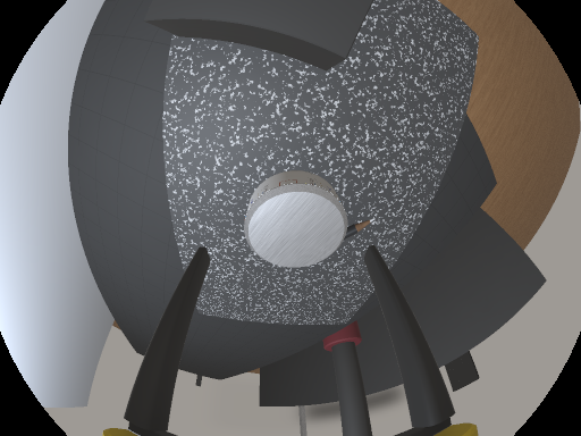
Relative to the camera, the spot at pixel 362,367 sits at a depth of 489 mm.
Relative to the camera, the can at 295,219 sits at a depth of 144 mm.
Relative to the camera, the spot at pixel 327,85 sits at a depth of 120 mm.
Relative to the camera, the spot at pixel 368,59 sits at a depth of 106 mm.
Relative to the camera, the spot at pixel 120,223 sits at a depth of 180 mm.
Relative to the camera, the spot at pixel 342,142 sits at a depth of 146 mm.
